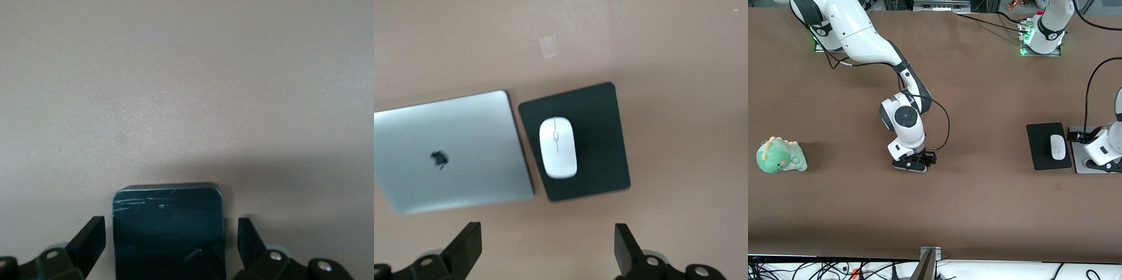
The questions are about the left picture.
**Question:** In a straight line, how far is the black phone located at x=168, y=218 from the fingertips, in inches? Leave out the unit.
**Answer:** 0.7

